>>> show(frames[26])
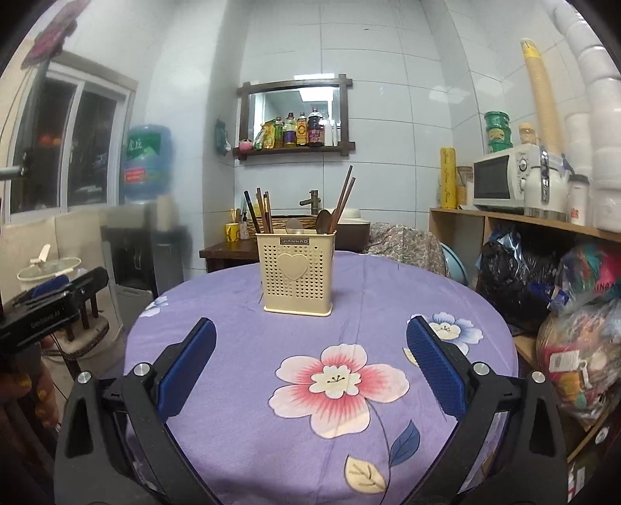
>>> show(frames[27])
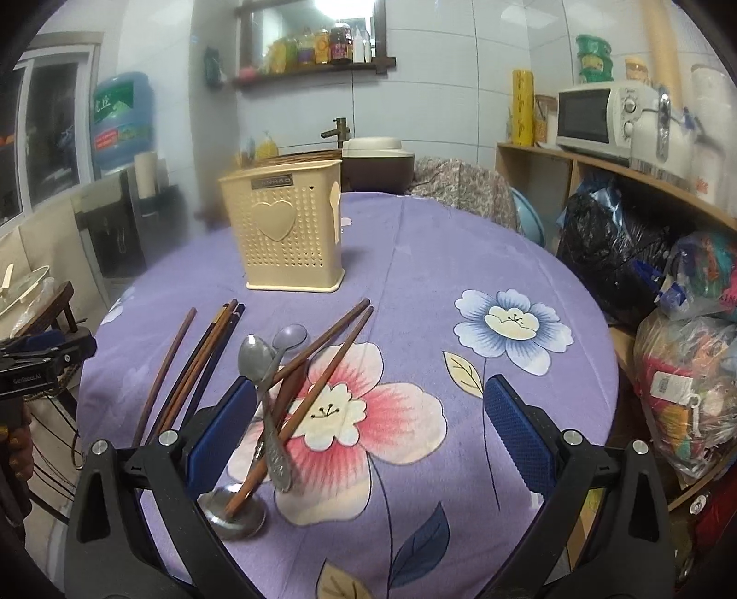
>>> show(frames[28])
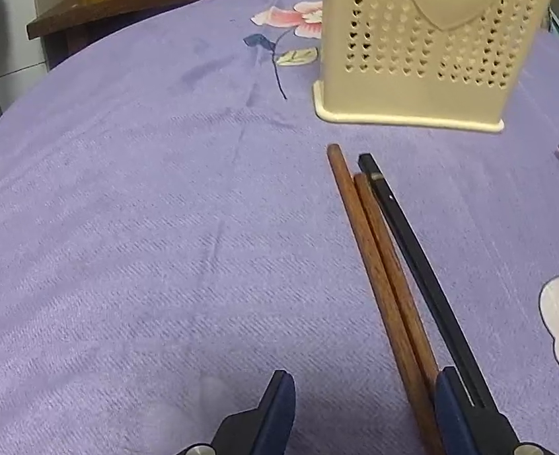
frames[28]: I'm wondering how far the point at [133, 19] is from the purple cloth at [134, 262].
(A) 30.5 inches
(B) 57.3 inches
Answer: (A)
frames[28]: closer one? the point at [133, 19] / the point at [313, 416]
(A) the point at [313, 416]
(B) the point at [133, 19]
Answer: (A)
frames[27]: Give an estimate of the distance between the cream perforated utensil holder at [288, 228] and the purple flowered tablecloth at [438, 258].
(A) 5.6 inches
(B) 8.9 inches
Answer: (B)
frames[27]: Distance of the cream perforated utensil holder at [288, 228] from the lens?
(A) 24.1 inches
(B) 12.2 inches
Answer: (B)
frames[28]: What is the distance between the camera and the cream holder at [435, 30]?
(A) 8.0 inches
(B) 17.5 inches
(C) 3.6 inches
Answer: (A)
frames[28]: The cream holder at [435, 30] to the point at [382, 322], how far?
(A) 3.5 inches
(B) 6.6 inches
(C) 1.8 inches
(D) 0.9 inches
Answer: (B)
